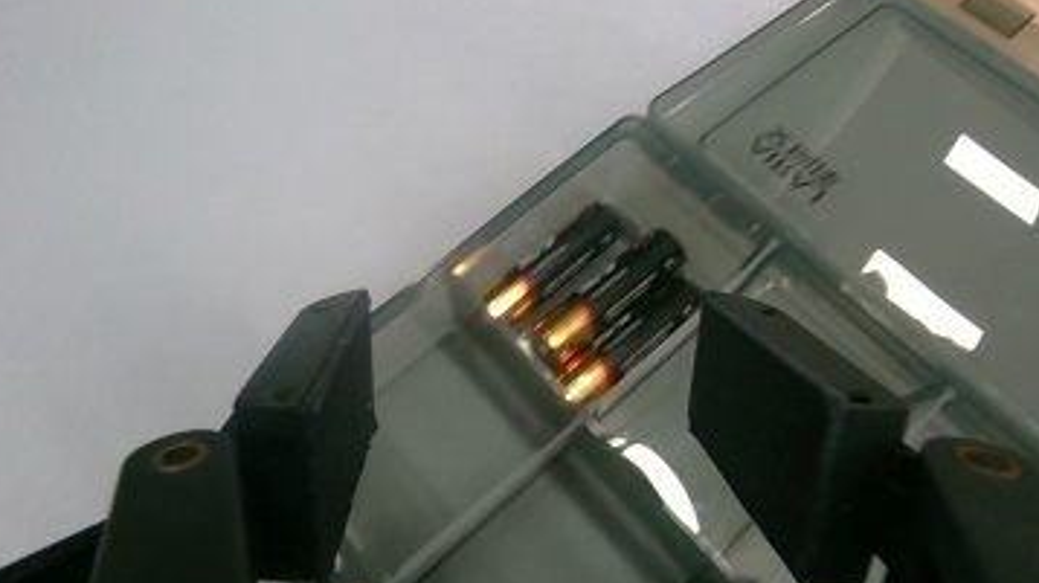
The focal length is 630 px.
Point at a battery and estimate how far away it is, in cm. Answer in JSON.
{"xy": [532, 279], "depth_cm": 18.0}
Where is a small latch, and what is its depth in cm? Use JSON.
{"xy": [1002, 15], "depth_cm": 21.2}
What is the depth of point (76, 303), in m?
0.197
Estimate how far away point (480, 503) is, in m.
0.163
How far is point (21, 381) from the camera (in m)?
0.189
